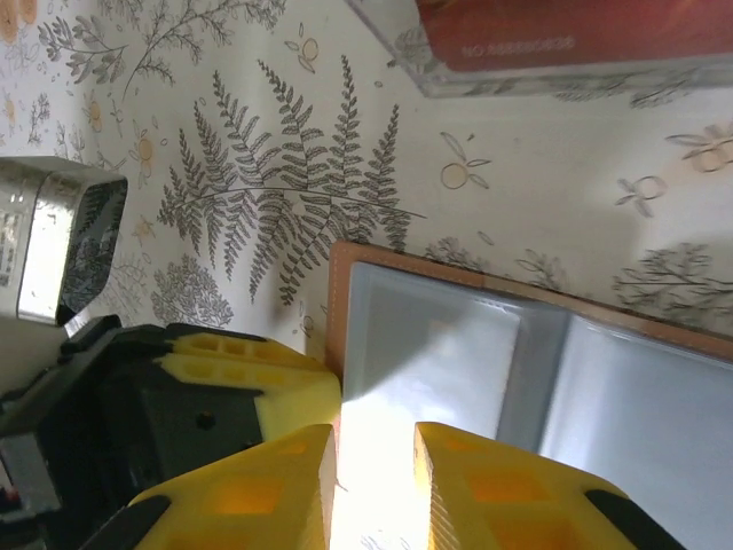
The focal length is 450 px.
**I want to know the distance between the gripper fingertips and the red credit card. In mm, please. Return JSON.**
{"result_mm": 110}

